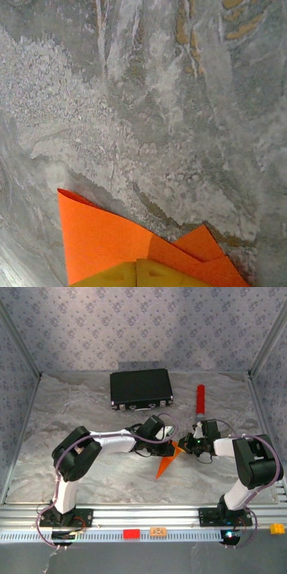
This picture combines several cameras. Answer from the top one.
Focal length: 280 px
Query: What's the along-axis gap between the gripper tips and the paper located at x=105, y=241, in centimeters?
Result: 1.6 cm
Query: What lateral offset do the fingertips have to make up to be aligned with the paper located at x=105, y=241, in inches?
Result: 0.5 in to the left
